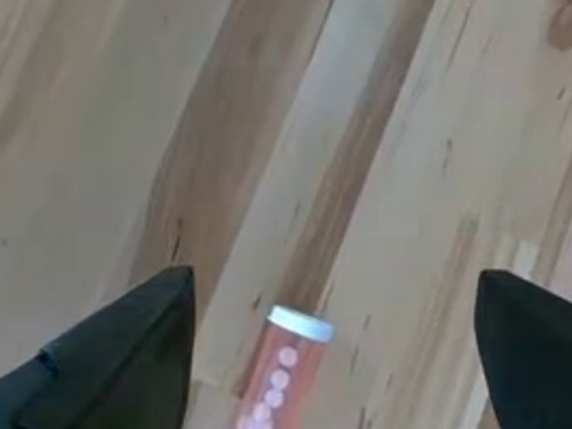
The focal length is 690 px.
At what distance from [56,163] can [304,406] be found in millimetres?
152

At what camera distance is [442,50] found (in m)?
0.326

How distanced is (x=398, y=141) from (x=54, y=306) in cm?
17.0

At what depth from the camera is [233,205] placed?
1.017ft

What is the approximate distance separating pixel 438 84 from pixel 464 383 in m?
0.138

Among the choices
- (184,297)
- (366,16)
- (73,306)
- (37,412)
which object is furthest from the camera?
(366,16)

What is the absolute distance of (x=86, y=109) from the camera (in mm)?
305

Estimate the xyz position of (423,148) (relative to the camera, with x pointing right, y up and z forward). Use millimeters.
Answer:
(64, 31, 322)

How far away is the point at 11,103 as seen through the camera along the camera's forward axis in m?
0.302

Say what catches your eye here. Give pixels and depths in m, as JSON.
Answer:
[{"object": "pink bottle", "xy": [276, 385], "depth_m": 0.302}]

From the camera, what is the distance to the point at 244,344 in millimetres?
306

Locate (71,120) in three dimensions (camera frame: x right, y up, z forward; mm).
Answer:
(-95, 42, 304)

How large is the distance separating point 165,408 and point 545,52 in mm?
301

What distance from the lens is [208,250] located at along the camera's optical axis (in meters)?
0.307

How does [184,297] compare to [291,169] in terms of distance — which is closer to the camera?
[184,297]

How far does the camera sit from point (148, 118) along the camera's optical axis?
30.8 cm

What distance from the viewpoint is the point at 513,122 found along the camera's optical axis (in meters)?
0.328

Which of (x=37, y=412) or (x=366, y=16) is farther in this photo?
(x=366, y=16)
